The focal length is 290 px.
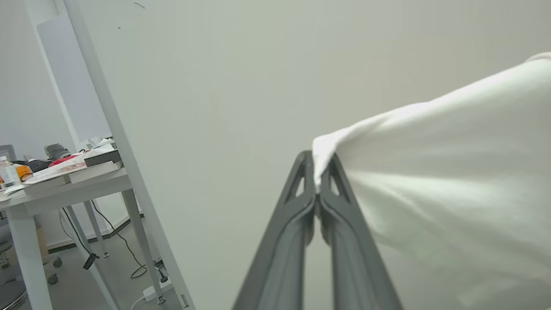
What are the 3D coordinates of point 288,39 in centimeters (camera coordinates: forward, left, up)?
(45.4, -2.2, 18.7)

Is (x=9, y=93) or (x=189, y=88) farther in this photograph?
(x=9, y=93)

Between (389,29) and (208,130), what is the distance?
345mm

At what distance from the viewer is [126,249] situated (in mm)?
2399

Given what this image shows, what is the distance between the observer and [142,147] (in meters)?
0.528

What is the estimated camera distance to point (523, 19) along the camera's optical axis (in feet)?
1.392

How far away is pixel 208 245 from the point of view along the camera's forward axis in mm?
561

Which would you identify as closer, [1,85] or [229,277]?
[229,277]

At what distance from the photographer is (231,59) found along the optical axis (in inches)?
18.52

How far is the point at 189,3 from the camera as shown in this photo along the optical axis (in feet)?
1.484

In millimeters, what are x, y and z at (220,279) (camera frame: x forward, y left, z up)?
(586, 106, -243)

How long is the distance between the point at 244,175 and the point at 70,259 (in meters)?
2.752

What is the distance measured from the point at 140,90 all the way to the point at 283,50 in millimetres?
247

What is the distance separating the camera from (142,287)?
5.683 ft

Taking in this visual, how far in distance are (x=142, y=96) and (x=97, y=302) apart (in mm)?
1737

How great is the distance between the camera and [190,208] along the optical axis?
54.7 centimetres

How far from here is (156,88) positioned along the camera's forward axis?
0.492 meters

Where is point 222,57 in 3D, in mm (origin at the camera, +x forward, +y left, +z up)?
(470, 84, 159)

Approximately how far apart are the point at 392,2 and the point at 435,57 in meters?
0.116

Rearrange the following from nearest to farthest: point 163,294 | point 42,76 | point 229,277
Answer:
point 229,277, point 163,294, point 42,76

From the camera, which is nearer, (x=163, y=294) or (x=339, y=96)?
(x=339, y=96)

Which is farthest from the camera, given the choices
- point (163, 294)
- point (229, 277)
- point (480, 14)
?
point (163, 294)

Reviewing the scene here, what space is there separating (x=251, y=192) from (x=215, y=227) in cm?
9.6
